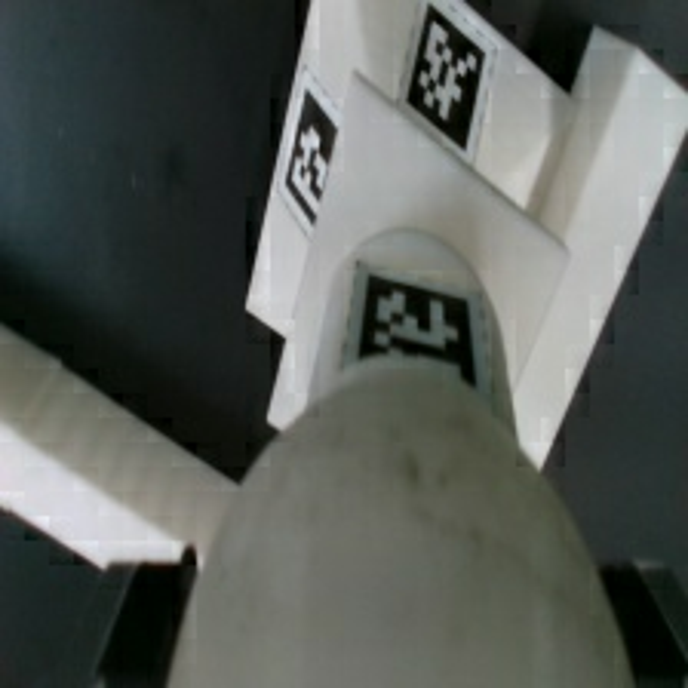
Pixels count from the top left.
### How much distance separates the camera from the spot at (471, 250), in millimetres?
The spot at (471, 250) sits about 116mm away.

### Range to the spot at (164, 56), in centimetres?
Looks like 17.0cm.

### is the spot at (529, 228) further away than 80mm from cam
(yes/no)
yes

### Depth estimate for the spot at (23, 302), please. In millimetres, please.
Approximately 196mm.

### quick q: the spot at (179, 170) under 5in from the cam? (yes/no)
no

